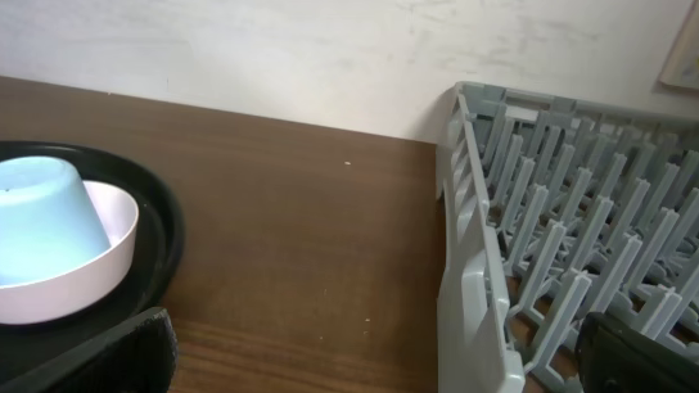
Horizontally, the white bowl located at (32, 302) falls on this side of the gripper in the photo: left
Answer: to be horizontally centred in the photo, the blue cup moves right.
the on-screen vertical direction for getting the blue cup to the white bowl located at (32, 302) is down
